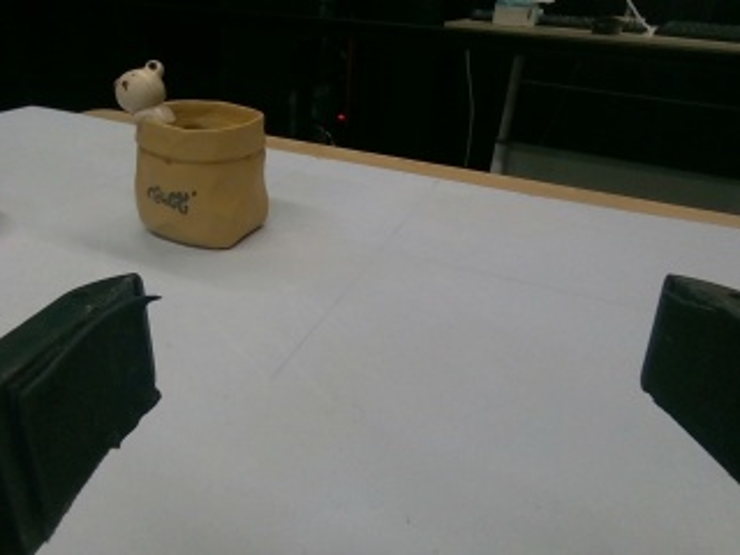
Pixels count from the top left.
depth to the tan pot ... 12in
object width the tan pot ... 3in
